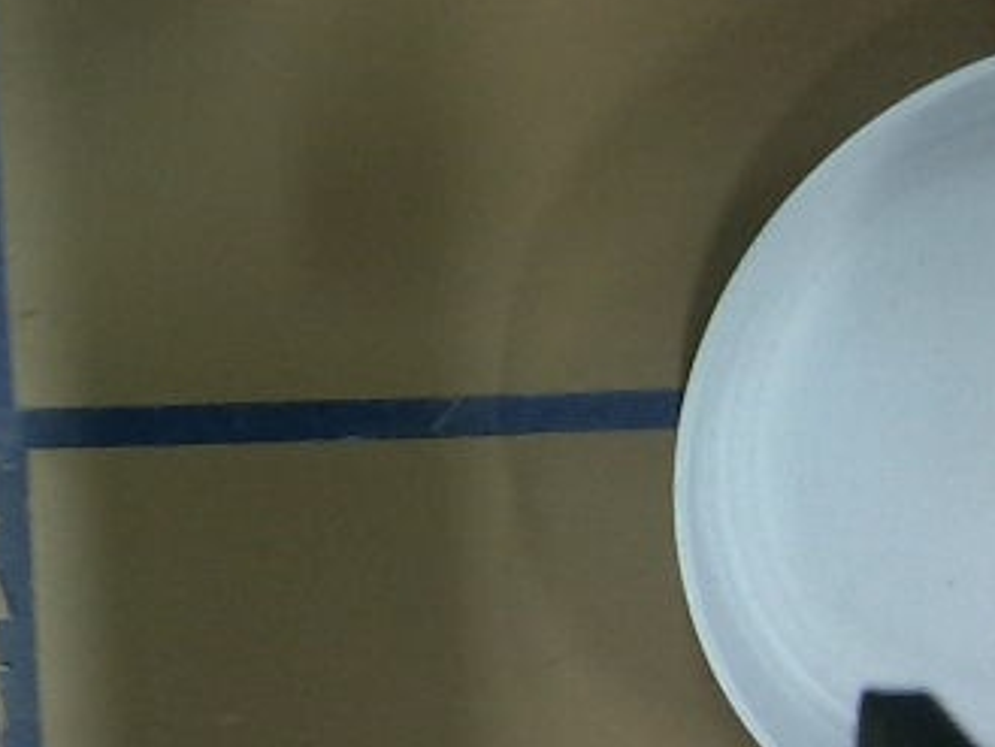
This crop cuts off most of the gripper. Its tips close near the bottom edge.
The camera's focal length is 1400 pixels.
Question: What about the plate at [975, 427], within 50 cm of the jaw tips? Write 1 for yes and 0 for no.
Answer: 1

